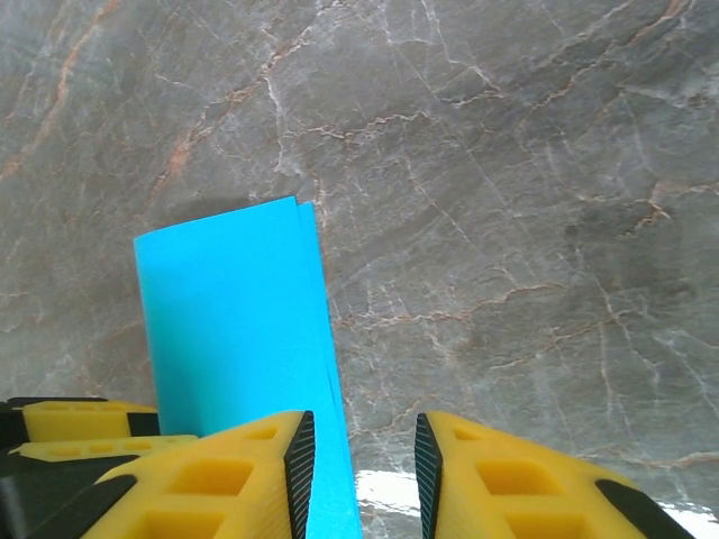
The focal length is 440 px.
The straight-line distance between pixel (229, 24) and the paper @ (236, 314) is 126 mm.
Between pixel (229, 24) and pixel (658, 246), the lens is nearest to pixel (658, 246).
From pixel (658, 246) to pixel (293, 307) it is 124 mm.
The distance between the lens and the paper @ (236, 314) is 186 mm.
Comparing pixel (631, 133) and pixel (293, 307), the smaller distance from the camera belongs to pixel (631, 133).
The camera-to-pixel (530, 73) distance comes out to 131 mm.
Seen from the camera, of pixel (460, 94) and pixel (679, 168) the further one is pixel (460, 94).
